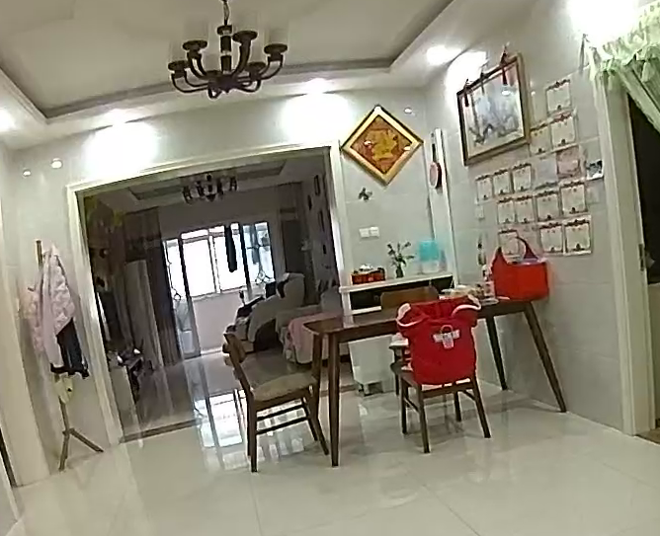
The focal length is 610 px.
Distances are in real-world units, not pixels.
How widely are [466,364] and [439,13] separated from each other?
2.304 meters

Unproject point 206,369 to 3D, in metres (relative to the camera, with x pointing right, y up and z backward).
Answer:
(-1.149, -0.876, -5.457)

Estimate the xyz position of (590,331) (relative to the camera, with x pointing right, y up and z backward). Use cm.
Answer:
(137.6, -30.8, -301.2)

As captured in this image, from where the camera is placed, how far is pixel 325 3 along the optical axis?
11.446ft

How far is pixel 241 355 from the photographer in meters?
3.440

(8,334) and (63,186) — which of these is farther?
(63,186)

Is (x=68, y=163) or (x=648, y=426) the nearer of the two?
(x=648, y=426)

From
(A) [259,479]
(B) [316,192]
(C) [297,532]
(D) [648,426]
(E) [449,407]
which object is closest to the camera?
(C) [297,532]

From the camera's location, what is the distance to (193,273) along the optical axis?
18.442 ft

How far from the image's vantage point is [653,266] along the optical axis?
281.0 centimetres

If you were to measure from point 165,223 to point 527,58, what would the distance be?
140.00 inches

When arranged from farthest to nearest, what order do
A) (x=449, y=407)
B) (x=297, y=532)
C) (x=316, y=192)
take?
(x=316, y=192)
(x=449, y=407)
(x=297, y=532)

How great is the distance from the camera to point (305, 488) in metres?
2.833

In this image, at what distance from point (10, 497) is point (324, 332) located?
214.7 cm

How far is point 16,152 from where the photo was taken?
14.634ft

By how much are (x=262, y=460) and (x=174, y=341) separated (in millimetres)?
2377

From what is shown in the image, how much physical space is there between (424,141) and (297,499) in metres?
3.241

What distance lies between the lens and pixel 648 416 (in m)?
2.729

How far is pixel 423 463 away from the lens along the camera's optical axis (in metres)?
2.899

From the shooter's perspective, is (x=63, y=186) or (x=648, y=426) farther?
(x=63, y=186)

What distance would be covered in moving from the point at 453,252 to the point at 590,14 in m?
2.372

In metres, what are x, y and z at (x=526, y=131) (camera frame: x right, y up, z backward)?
(1.117, 0.854, -3.466)

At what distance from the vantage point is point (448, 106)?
455.5 centimetres
